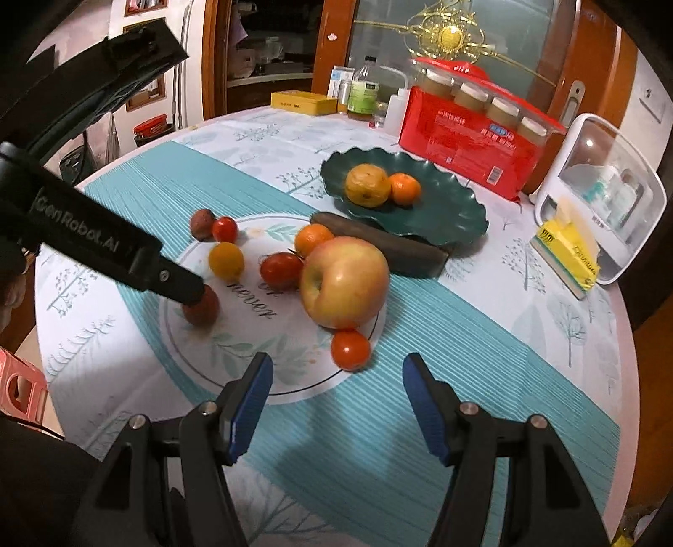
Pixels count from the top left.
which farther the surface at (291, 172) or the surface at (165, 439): the surface at (291, 172)
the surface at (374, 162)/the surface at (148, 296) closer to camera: the surface at (148, 296)
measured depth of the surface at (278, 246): 248 mm
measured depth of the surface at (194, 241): 237 mm
